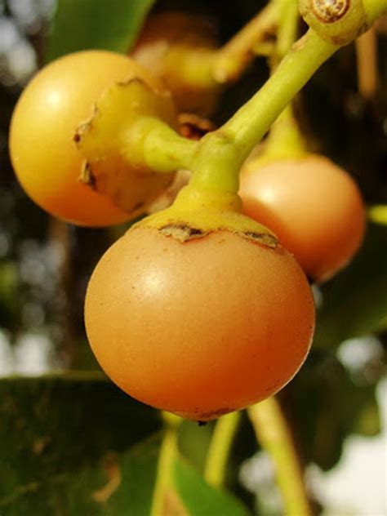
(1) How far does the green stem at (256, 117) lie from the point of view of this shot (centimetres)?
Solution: About 8.9 centimetres
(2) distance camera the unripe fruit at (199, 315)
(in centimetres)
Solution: About 8.3 centimetres
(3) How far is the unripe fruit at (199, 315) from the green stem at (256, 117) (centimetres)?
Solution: About 1.5 centimetres
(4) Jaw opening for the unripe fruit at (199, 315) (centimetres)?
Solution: About 1.5 centimetres
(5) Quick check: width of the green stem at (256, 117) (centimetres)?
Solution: About 0.2 centimetres
